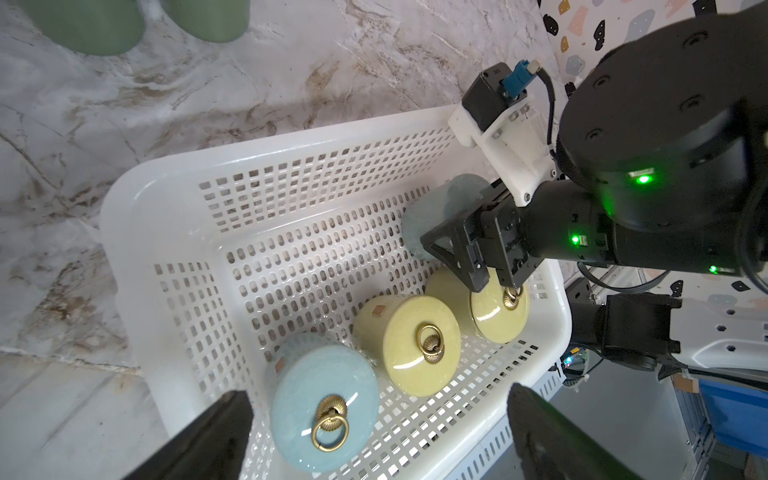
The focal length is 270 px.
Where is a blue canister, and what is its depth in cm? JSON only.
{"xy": [324, 412], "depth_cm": 18.2}
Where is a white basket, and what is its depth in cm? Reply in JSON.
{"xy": [252, 237], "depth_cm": 25.9}
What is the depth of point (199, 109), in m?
0.256
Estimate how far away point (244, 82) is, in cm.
27.6
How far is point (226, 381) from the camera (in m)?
0.194
